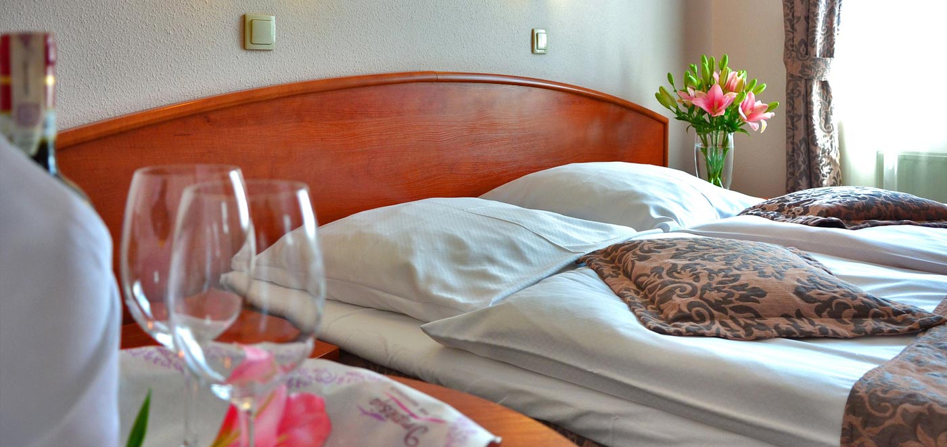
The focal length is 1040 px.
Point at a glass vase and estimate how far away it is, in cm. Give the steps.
Location: (714, 156)
Edges: (710, 131), (718, 185)
Span in pixels = sqrt((718 - 710)^2 + (185 - 131)^2) = 55 px
Physical span: about 17.9 cm
Distance = focal length * physical span / span in pixels = 1040 * 17.9 / 55 = 338.5 cm
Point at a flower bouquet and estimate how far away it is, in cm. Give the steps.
Location: (716, 113)
Edges: (711, 56), (724, 187)
Span in pixels = sqrt((724 - 711)^2 + (187 - 56)^2) = 132 px
Physical span: about 42.3 cm
Distance = focal length * physical span / span in pixels = 1040 * 42.3 / 132 = 333.3 cm
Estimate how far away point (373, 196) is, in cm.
244.9
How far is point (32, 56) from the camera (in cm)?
110.7
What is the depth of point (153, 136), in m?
2.026
